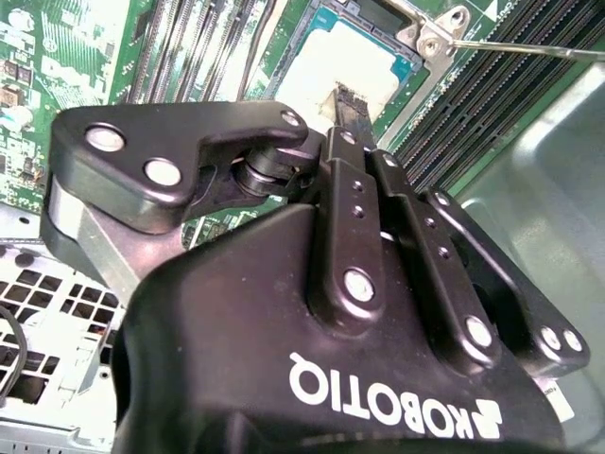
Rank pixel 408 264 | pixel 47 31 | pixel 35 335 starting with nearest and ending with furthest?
pixel 408 264 < pixel 47 31 < pixel 35 335

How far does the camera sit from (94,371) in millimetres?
227

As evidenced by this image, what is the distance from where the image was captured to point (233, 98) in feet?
0.537

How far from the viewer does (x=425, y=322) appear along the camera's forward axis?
0.235 feet

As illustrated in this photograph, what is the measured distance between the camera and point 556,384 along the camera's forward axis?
128 millimetres

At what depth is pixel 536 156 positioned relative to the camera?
172mm

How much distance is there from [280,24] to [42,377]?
228mm

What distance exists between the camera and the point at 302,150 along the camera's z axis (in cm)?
10.7

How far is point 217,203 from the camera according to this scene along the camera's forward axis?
10.7 cm

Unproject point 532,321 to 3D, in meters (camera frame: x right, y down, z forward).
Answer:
(0.051, 0.021, 0.082)

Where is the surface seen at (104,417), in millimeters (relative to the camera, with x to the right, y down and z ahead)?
(-106, 103, 199)

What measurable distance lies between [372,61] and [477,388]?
126mm

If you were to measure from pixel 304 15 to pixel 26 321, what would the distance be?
0.237 m

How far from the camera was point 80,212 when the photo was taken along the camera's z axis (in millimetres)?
70

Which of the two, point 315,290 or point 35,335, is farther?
point 35,335

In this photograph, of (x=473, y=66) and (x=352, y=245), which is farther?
(x=473, y=66)

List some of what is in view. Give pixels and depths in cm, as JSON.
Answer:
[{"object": "locking lever", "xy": [529, 48], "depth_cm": 11.5}, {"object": "bright cpu", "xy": [331, 61], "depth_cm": 14.8}]

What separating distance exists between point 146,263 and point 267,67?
4.56 inches
